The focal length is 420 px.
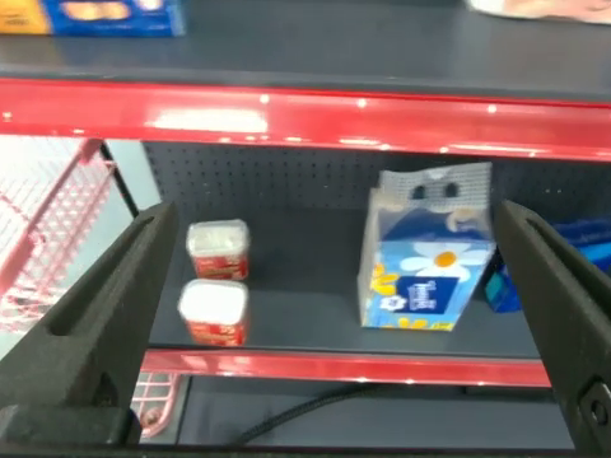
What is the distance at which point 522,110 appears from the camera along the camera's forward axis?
301 millimetres

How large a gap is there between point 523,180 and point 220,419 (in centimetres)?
82.0

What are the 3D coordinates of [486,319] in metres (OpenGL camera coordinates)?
(0.289, -0.145, -0.673)

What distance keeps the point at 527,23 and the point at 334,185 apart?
17.77 inches

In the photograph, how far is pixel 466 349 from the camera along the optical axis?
635mm

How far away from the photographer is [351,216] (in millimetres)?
826

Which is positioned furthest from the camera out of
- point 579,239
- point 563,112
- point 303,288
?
point 303,288

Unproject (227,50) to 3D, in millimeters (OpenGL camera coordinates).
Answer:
(-62, 142, -334)

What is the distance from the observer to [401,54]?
1.105ft

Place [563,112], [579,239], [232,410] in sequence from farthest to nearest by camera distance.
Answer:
[232,410] > [579,239] > [563,112]

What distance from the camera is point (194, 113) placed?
310mm

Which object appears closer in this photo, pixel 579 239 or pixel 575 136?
pixel 575 136

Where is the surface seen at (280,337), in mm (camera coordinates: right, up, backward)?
(-38, -167, -644)

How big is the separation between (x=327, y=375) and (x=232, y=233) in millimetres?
266

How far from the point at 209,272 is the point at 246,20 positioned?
430 mm

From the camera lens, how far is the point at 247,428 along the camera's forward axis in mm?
960

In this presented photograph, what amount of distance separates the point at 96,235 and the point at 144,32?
3.919 ft

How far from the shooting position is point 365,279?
2.024ft

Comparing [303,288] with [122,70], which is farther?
[303,288]

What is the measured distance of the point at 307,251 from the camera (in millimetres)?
765

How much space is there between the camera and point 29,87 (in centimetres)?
31.0

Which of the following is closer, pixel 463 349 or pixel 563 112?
pixel 563 112

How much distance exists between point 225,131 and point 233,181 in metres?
0.489
